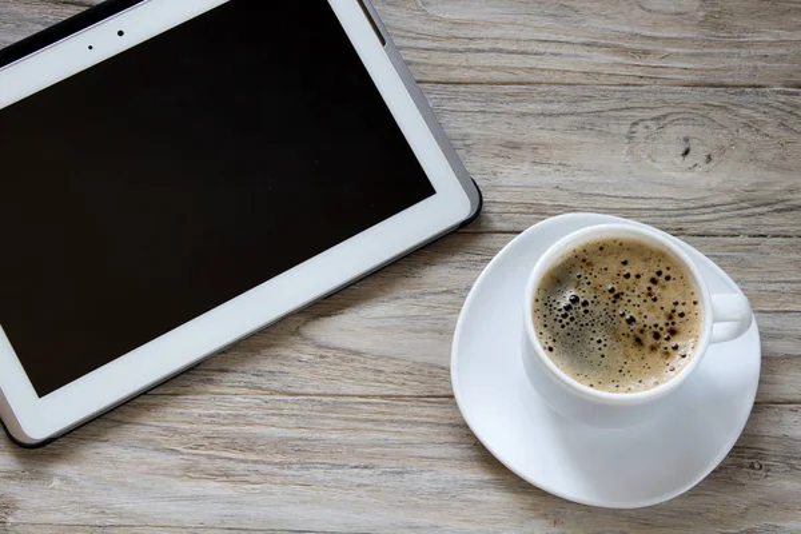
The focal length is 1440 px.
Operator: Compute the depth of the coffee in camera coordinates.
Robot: 0.665 m
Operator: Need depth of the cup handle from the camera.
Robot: 0.654 m
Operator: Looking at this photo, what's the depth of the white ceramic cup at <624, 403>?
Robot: 0.643 m
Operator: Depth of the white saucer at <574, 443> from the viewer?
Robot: 0.698 m
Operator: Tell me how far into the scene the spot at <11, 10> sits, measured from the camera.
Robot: 0.763 m
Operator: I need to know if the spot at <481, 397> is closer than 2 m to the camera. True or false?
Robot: true
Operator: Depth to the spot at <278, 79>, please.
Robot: 0.739 m
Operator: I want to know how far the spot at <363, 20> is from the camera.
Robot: 0.746 m
